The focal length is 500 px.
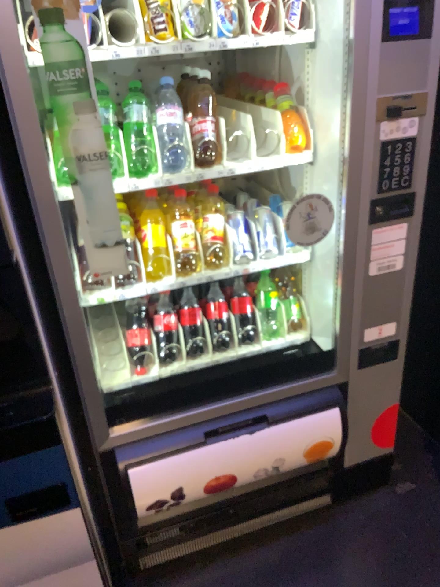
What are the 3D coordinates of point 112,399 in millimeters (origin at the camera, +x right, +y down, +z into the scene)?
(-264, 277, 1227)

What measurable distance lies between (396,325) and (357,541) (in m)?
0.68

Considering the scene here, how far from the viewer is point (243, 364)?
1.42 meters

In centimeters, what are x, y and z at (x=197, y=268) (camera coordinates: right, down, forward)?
(-6, -5, 129)

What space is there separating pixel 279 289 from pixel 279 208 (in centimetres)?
26

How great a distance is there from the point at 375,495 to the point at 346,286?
816 mm

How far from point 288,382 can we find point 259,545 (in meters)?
0.57

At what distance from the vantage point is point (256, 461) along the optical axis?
1.29 metres

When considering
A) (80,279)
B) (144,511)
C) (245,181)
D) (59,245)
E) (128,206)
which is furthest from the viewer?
(245,181)

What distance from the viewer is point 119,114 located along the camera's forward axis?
120cm

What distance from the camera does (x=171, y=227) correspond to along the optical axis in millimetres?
1291

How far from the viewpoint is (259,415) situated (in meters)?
1.30

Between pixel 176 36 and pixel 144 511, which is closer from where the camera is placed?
pixel 176 36

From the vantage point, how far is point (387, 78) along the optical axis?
108cm

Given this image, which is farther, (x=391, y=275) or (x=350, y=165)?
(x=391, y=275)

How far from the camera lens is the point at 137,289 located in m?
1.21

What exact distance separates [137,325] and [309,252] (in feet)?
1.94

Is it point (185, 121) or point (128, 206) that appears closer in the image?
point (185, 121)

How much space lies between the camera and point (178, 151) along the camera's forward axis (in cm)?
118

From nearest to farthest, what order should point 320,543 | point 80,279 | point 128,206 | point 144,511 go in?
1. point 80,279
2. point 144,511
3. point 128,206
4. point 320,543

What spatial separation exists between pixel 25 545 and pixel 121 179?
85 centimetres

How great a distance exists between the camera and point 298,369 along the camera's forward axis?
1.45m

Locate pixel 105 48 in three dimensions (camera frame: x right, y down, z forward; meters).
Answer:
(-0.23, -0.48, 0.99)
